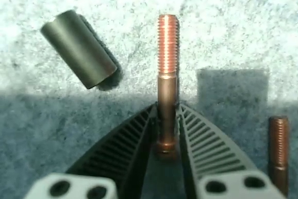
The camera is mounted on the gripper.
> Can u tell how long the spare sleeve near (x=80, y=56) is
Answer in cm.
approx. 3 cm
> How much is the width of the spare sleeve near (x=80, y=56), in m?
approx. 0.02 m
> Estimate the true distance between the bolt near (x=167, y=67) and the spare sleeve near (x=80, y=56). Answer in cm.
approx. 4 cm
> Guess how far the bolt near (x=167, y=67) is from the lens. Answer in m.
approx. 0.12 m
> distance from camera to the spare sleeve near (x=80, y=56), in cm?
approx. 11 cm
